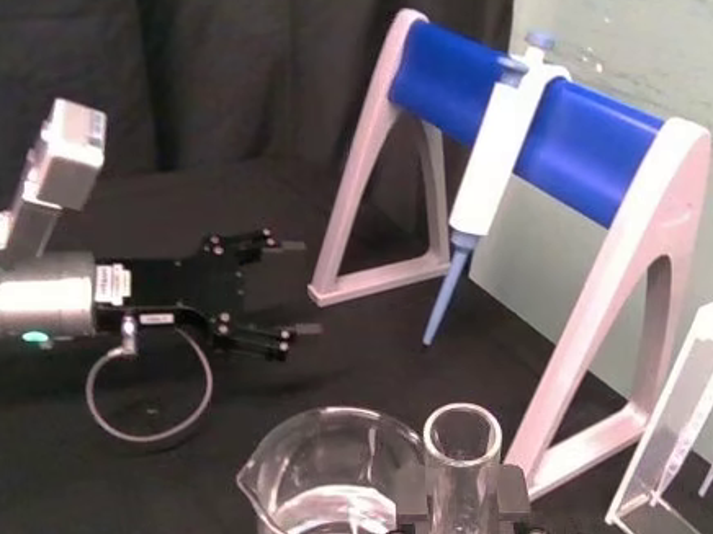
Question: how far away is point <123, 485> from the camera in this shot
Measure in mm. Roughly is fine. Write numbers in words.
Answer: four hundred forty-eight millimetres

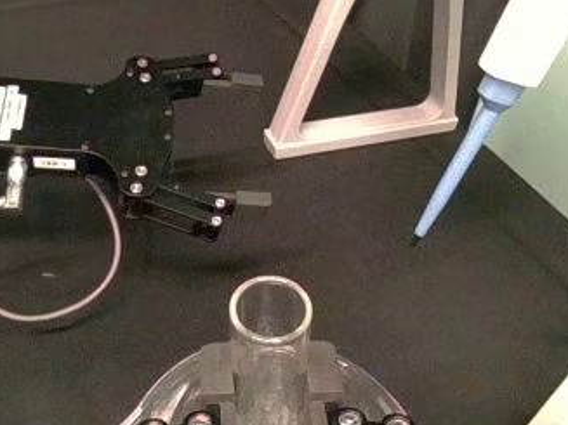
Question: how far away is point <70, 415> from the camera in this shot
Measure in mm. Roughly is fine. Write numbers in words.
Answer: three hundred forty-five millimetres

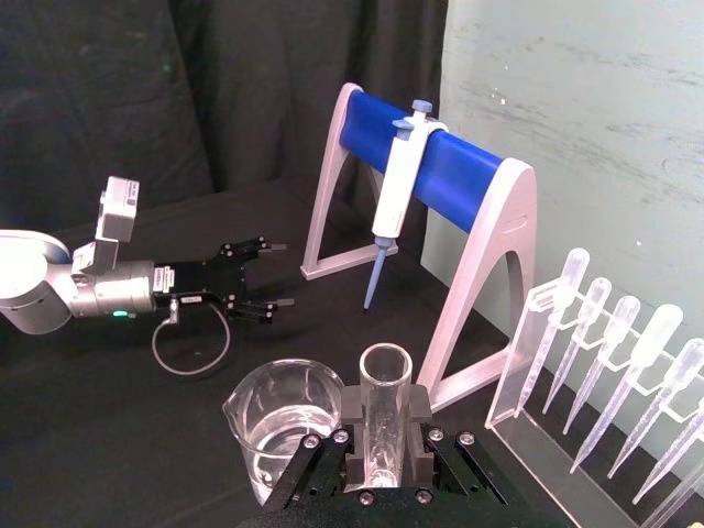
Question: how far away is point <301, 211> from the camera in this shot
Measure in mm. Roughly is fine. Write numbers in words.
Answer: eight hundred thirty-two millimetres

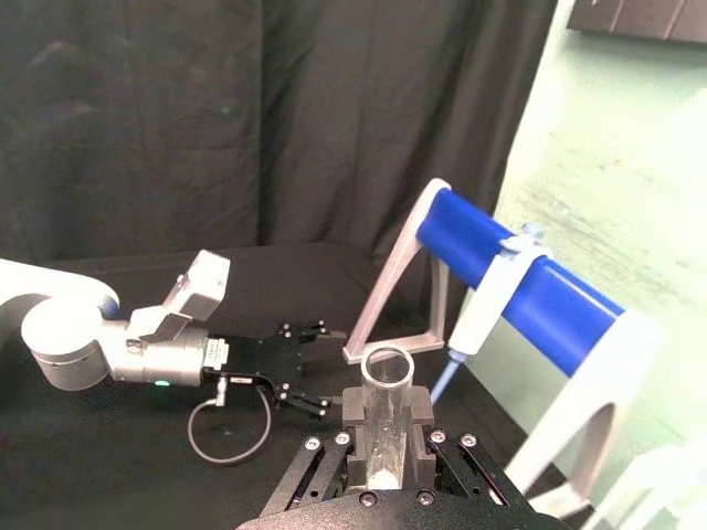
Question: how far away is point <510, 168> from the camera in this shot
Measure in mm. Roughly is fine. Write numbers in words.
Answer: eight hundred ninety-nine millimetres

